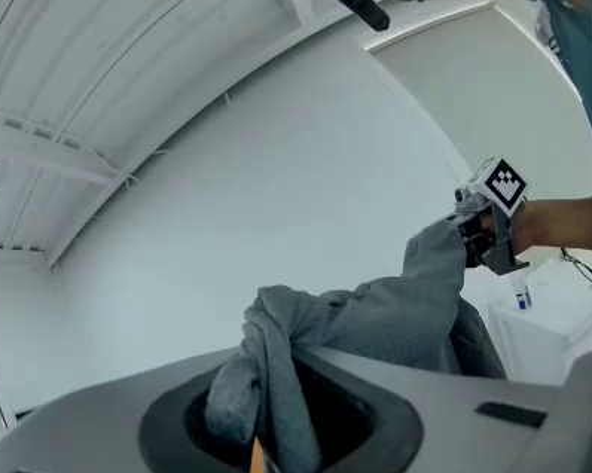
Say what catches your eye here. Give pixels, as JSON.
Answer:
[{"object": "cloth", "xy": [384, 316]}]

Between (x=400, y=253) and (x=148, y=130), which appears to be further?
(x=148, y=130)

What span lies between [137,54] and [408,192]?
178.5 centimetres

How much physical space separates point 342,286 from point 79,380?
3.18m

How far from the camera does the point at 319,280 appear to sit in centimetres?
119.8

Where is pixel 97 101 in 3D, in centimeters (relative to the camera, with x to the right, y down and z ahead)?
(-132.1, -92.1, 101.8)

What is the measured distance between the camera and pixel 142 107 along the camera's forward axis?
1.28 metres

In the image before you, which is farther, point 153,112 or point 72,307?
point 72,307

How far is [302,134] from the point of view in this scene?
4.222 feet

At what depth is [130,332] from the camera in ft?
5.16

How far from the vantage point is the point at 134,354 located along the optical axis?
1.54 meters

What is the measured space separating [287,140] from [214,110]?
0.69m

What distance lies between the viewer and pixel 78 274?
188.4cm

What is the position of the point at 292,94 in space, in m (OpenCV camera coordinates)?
(-0.004, -0.935, 1.325)

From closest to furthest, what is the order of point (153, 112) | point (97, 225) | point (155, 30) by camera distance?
point (155, 30) < point (153, 112) < point (97, 225)

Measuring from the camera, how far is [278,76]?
53.60 inches

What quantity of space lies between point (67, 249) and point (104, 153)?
167.2 centimetres

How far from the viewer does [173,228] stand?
1.50 metres
